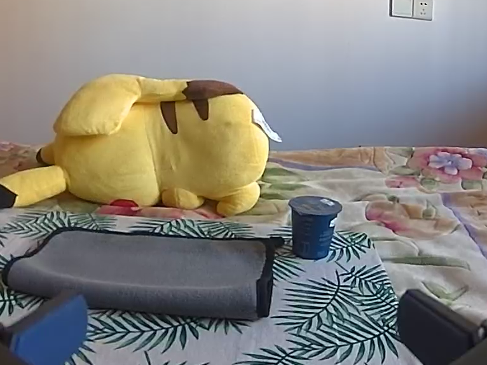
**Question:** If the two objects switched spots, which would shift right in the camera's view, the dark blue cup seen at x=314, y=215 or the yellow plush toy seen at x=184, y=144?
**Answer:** the yellow plush toy

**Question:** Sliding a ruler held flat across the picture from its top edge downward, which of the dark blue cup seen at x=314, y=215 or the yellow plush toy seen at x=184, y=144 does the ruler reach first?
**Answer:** the yellow plush toy

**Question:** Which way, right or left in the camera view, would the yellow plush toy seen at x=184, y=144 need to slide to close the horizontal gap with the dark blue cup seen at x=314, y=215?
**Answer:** right

